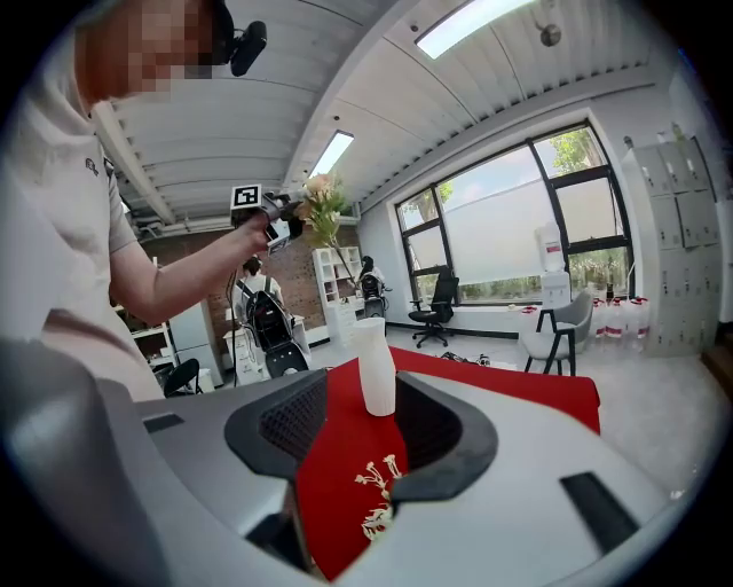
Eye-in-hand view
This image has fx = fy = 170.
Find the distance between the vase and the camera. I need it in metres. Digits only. 0.4
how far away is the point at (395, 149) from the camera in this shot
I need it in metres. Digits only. 2.1
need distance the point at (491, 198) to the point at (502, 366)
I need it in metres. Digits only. 2.3
